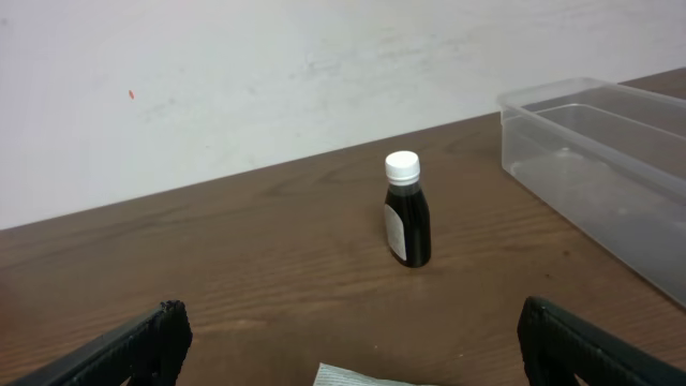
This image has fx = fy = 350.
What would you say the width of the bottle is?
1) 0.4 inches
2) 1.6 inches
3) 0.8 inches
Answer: 2
